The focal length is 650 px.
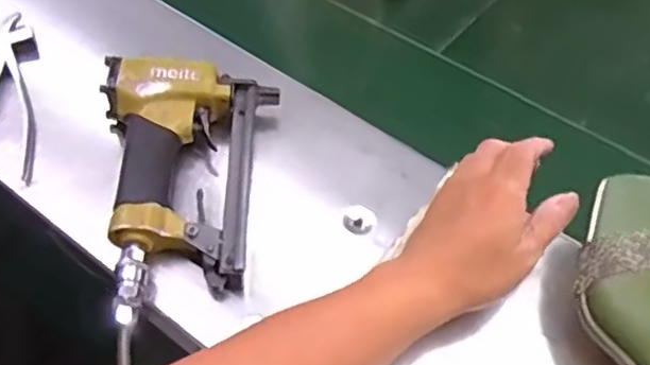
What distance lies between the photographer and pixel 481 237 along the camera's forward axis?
0.433m

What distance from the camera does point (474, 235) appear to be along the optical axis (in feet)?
1.421

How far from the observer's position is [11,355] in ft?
2.050

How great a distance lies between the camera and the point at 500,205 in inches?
17.42

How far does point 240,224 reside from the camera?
472 millimetres

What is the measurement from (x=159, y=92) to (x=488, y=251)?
0.281m

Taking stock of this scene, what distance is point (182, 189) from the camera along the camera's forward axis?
1.690 feet

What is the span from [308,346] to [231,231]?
125 millimetres

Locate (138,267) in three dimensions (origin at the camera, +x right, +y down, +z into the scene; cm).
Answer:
(-13.2, 6.0, 44.6)

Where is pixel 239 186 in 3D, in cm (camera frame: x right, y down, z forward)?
(-6.6, 0.3, 49.2)

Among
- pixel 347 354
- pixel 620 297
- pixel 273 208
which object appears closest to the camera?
pixel 347 354

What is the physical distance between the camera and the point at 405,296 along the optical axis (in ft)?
1.357

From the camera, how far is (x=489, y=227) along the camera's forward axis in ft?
1.429

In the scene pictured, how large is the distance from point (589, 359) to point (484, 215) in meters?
0.133

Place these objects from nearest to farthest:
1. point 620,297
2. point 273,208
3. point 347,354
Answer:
point 347,354
point 620,297
point 273,208

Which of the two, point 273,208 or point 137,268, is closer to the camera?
point 137,268

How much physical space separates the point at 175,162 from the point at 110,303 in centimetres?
13.4

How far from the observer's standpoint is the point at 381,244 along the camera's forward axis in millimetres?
500

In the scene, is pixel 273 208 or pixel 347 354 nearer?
pixel 347 354

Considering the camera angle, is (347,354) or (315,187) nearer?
(347,354)

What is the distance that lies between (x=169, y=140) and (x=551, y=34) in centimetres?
43.1

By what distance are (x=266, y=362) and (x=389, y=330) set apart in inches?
3.46

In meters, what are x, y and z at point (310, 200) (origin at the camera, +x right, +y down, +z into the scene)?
(-0.013, 0.015, 0.516)
